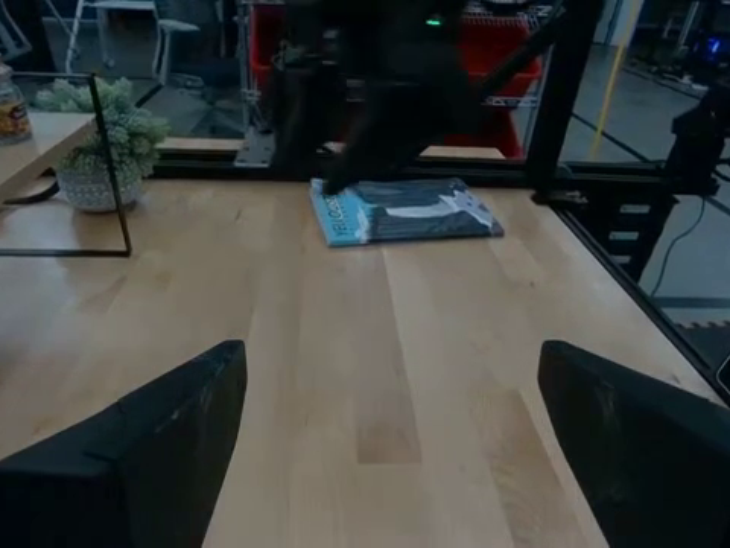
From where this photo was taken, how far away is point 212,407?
Looks like 0.086 meters.
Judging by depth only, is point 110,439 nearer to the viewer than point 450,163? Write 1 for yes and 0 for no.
1
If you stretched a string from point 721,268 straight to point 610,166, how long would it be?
Somewhere around 1.909 meters.
